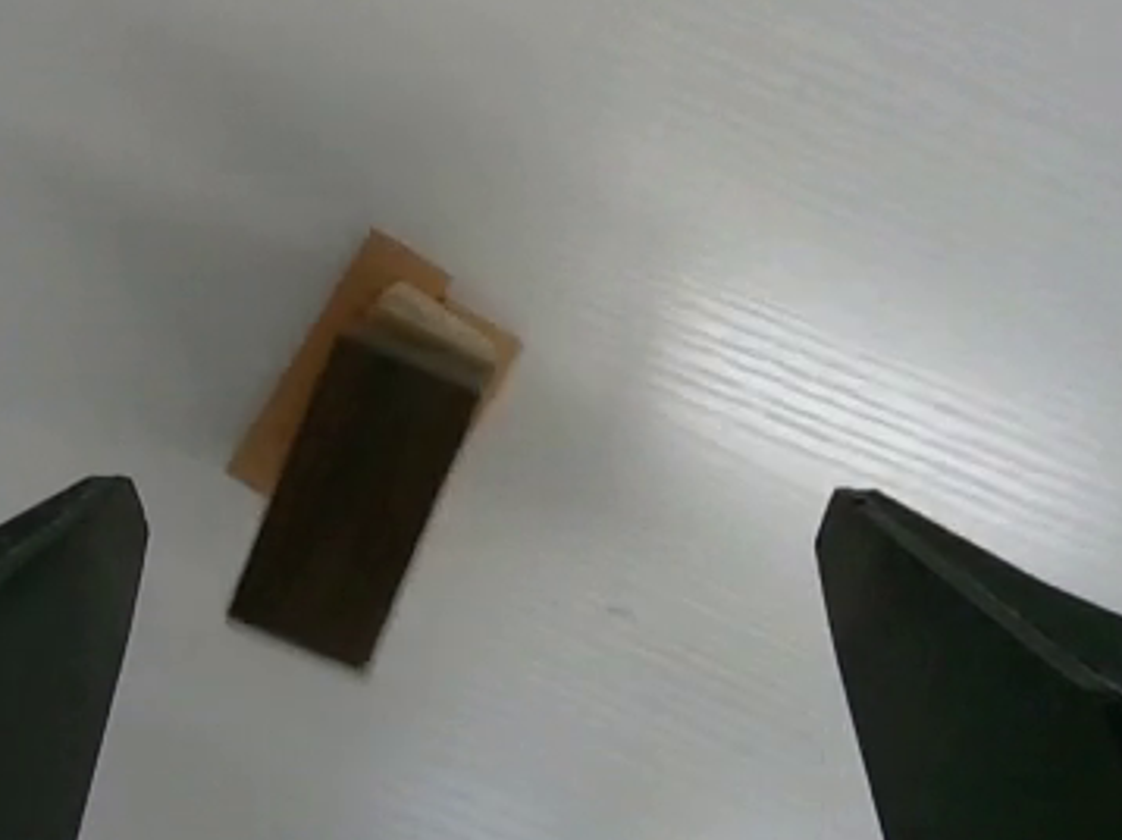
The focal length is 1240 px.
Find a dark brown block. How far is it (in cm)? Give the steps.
Location: (390, 415)
Opposite edges: (285, 461), (427, 520)
Span in pixels = sqrt((427 - 285)^2 + (520 - 461)^2) = 154 px
True span ≈ 2.9 cm
Distance from the camera = focal length * true span / span in pixels = 1240 * 2.9 / 154 = 23.4 cm
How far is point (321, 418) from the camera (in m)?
0.231
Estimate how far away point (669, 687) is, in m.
0.339
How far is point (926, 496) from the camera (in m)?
0.333
